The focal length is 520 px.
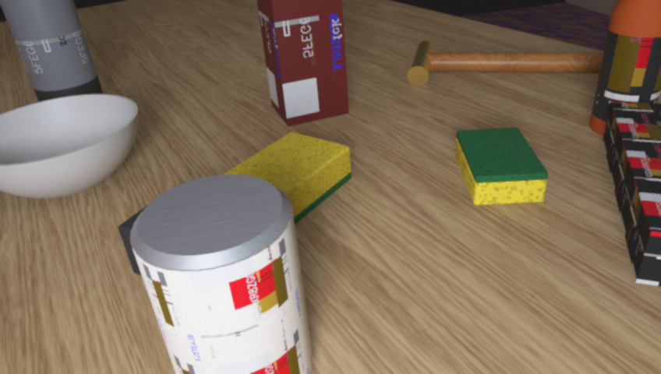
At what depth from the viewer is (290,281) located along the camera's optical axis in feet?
0.789

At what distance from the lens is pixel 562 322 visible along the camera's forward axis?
30.7 cm

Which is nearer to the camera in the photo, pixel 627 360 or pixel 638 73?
pixel 627 360

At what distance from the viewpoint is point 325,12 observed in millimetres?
532

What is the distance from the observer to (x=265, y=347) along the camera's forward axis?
0.240m

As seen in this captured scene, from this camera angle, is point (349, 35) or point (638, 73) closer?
point (638, 73)

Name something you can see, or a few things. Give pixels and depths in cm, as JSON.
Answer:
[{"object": "sponge", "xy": [500, 167], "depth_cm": 41.3}, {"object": "bowl", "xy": [61, 136], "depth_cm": 54.6}, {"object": "hammer", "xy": [498, 62], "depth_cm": 65.8}, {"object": "can", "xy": [225, 276], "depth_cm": 21.2}]

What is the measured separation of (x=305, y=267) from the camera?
0.368 meters

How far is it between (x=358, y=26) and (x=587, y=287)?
70.9 cm

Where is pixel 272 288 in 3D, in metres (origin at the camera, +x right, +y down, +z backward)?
(-0.026, 0.045, -0.229)

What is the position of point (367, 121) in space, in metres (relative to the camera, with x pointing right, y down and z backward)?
(0.041, -0.073, -0.575)

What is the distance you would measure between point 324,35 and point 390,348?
1.159 ft

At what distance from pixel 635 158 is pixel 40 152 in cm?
54.7

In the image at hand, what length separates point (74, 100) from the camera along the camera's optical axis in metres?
0.546

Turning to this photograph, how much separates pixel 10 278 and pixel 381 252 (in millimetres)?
275

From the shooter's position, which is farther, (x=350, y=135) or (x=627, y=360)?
(x=350, y=135)

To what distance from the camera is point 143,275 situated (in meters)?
0.226

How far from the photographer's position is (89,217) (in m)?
0.446
